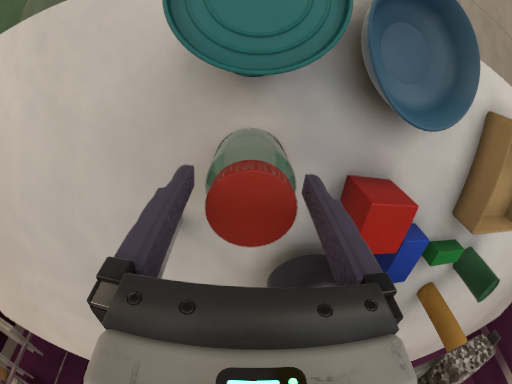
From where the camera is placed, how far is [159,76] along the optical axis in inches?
6.96

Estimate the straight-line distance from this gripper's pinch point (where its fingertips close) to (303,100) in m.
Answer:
0.091

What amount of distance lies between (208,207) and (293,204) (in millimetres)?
52

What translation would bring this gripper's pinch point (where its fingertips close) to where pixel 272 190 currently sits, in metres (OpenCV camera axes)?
(0.014, 0.008, -0.034)

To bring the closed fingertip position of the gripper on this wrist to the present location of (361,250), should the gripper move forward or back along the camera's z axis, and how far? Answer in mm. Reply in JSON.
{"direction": "back", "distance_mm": 75}

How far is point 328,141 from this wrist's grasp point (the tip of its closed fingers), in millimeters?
96

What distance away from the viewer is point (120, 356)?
0.036 meters

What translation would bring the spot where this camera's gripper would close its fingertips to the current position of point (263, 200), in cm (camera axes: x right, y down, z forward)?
(0.9, 1.4, -3.1)

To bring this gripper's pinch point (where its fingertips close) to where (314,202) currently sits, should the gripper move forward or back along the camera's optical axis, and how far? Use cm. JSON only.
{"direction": "back", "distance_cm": 2.9}

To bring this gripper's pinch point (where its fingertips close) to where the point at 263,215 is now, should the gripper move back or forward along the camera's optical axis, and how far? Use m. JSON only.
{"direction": "back", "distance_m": 0.026}

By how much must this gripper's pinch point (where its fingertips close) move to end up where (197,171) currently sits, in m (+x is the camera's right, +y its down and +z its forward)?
(-0.053, -0.011, 0.055)

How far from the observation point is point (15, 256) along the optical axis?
0.295 m

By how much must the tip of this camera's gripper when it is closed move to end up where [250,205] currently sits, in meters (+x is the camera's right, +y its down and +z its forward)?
(0.002, 0.017, -0.030)

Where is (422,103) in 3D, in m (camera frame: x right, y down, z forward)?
(0.166, -0.088, 0.175)

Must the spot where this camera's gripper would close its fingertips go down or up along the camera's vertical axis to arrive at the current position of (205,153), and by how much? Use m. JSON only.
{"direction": "up", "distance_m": 0.028}

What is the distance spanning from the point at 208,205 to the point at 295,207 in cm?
5.3

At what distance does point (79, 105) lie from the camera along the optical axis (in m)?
0.180

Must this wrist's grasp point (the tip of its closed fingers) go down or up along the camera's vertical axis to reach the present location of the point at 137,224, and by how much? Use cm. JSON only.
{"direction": "down", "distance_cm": 2.4}

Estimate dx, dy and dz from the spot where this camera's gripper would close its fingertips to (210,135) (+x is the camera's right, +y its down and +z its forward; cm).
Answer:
(-3.7, -4.3, 3.8)

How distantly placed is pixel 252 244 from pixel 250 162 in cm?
5.5
